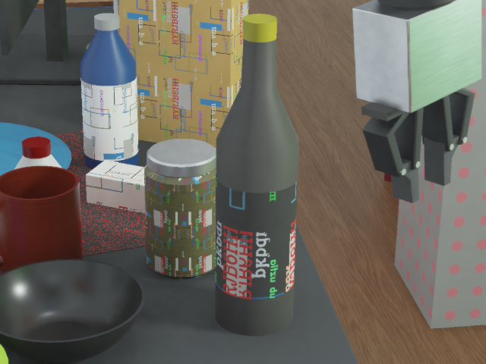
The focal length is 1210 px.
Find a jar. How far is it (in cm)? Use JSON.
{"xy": [181, 208], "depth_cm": 120.8}
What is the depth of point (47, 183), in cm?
125.4
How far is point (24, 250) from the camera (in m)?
1.196
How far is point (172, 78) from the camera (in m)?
1.535
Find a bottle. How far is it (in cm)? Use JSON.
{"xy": [256, 195], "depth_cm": 108.8}
